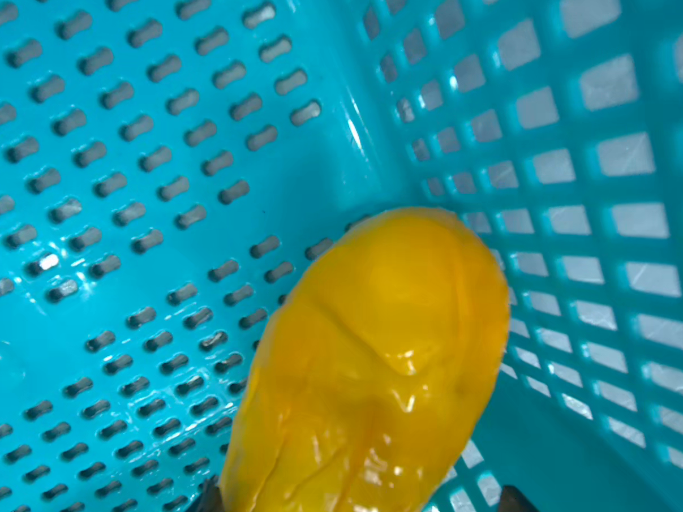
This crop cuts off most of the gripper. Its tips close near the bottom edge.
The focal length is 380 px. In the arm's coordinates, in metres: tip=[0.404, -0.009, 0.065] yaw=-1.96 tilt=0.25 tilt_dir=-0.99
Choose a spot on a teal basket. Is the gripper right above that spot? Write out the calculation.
Teal basket: pixel (65, 194)
Spot straight below the gripper: (364, 507)
Error right in the picture ≈ -0.083 m
Error up in the picture ≈ 0.070 m
Picture right, in the arm's axes = (cos(yaw), sin(yaw)) = (cos(-1.96), sin(-1.96)) = (-0.379, -0.925)
Picture up, in the arm's axes = (-sin(yaw), cos(yaw)) = (0.925, -0.379)
Move = error right × picture right + error up × picture up = -0.083 × (-0.379, -0.925) + 0.070 × (0.925, -0.379) = (0.096, 0.050) m
New position = tip + move = (0.404, -0.009) + (0.096, 0.050) = (0.500, 0.041) m
Distance to move = √(0.096² + 0.050²) = 0.108 m
Lined up (within 0.02 m)? 0.108 ≥ 0.02, so no
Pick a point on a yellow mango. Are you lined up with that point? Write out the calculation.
Yellow mango: pixel (359, 417)
Spot straight below the gripper: (364, 507)
Error right in the picture ≈ -0.002 m
Error up in the picture ≈ 0.025 m
Picture right, in the arm's axes = (cos(yaw), sin(yaw)) = (cos(-1.96), sin(-1.96)) = (-0.379, -0.925)
Picture up, in the arm's axes = (-sin(yaw), cos(yaw)) = (0.925, -0.379)
Move = error right × picture right + error up × picture up = -0.002 × (-0.379, -0.925) + 0.025 × (0.925, -0.379) = (0.024, -0.008) m
New position = tip + move = (0.404, -0.009) + (0.024, -0.008) = (0.428, -0.017) m
Distance to move = √(0.024² + (-0.008)²) = 0.025 m
Lined up (within 0.02 m)? 0.025 ≥ 0.02, so no
